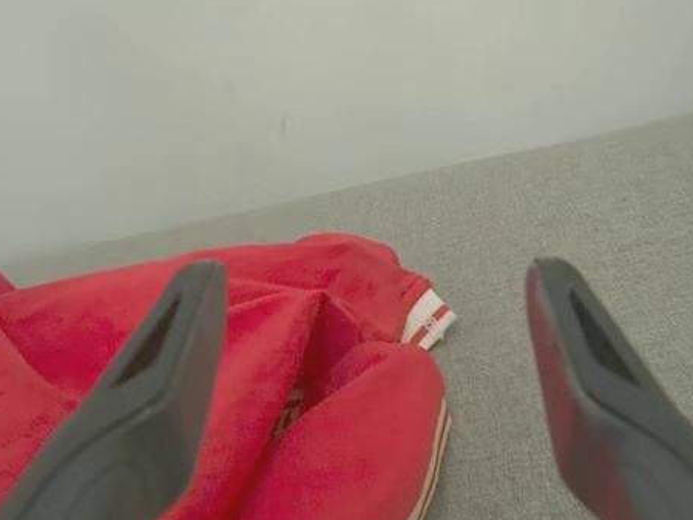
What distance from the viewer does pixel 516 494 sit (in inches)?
8.63

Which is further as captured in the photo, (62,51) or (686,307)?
(62,51)

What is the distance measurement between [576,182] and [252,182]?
29.8cm

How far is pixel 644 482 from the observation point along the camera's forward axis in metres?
0.074

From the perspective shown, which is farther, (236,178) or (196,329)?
(236,178)

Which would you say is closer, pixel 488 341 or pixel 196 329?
pixel 196 329

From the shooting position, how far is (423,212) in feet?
1.253

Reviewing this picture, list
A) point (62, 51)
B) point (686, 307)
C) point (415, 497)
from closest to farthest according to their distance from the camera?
point (415, 497) < point (686, 307) < point (62, 51)

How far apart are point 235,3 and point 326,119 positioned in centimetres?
10.6

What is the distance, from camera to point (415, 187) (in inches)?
16.27

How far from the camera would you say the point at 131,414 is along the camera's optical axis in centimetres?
8.2

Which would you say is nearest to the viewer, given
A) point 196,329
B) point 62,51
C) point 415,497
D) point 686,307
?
point 196,329

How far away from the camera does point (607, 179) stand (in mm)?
364

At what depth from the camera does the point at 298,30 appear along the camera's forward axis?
1.762 feet

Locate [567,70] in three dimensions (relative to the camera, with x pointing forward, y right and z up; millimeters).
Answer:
(537, 161, 139)

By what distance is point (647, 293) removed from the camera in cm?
27.5

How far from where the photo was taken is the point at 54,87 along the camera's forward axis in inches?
22.43

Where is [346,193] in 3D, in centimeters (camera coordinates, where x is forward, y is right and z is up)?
(43.3, 0.0, 3.8)

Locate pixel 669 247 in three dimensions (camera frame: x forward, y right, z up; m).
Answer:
(0.298, 0.130, 0.005)

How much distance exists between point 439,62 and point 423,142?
0.064 m

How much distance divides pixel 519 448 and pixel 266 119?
1.294 feet

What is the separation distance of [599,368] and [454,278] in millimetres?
229

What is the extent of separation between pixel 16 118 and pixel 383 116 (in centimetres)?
27.8
